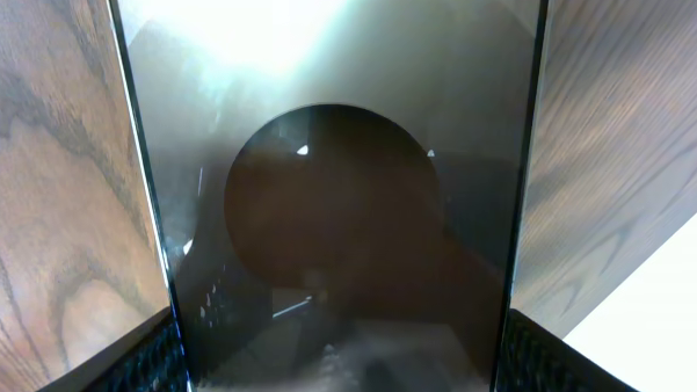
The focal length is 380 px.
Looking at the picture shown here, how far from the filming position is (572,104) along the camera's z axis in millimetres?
242

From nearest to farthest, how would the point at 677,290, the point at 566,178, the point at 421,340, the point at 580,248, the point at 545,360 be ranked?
the point at 545,360, the point at 421,340, the point at 566,178, the point at 580,248, the point at 677,290

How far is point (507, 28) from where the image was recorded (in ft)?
0.23

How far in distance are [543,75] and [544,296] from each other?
0.32 metres

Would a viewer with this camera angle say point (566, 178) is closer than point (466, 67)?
No

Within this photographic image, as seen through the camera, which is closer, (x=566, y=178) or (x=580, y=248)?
(x=566, y=178)

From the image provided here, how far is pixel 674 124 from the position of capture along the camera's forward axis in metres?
0.29

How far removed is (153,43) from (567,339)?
68.2cm

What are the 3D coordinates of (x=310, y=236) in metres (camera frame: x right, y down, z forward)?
(-0.008, 0.009, 0.084)

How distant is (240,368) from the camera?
95 mm

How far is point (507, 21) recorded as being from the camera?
0.07m

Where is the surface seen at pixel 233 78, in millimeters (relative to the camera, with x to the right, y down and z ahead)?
(-22, -23, 73)

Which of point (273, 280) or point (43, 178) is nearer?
point (273, 280)

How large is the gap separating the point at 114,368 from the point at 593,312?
0.63m

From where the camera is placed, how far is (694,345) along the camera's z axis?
0.42 metres

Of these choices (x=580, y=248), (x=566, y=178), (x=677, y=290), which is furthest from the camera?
(x=677, y=290)

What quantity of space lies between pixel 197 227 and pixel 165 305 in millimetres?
220

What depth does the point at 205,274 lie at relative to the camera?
8.6 centimetres

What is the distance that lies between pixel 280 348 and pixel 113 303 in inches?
8.49

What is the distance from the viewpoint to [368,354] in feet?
0.30

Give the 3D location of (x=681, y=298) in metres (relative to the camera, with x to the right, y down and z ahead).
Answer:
(0.382, 0.118, 0.427)

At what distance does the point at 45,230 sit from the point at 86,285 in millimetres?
53

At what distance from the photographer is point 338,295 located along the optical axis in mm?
88
